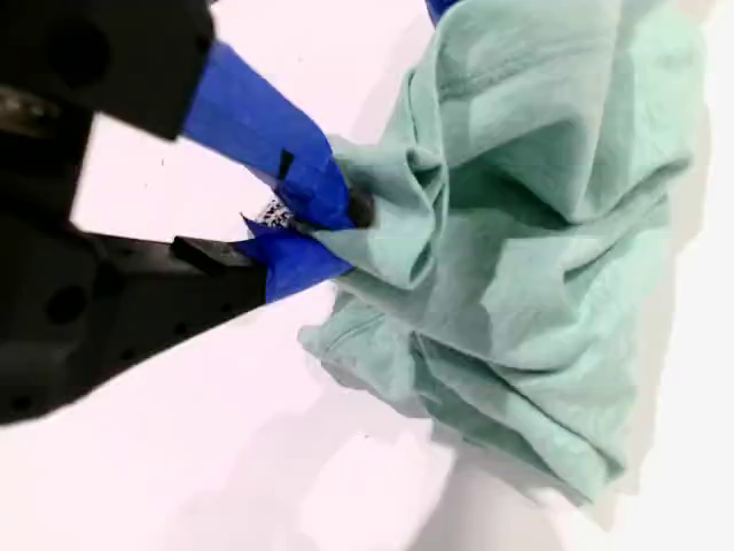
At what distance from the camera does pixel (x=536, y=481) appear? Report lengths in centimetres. 13.4 centimetres
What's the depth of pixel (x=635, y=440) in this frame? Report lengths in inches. 4.8 inches
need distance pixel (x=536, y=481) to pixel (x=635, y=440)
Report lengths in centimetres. 3.1 centimetres
